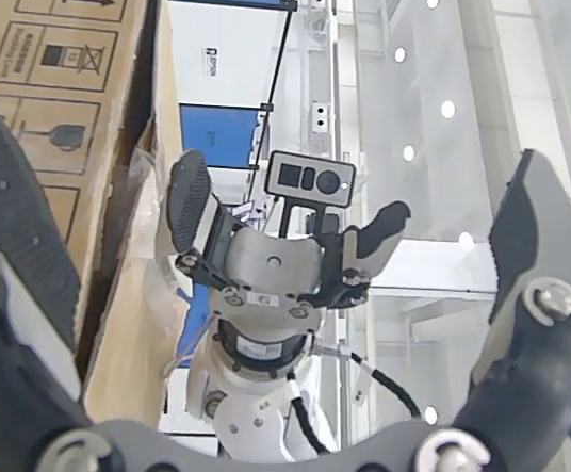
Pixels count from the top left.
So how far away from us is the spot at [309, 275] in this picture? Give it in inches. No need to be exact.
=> approx. 12 inches
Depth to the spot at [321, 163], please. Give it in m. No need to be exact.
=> approx. 0.39 meters
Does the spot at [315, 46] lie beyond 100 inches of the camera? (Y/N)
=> Y
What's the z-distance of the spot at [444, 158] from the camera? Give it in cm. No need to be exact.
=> approx. 629 centimeters
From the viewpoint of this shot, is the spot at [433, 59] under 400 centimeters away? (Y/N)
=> N
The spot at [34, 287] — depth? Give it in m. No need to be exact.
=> approx. 0.09 meters
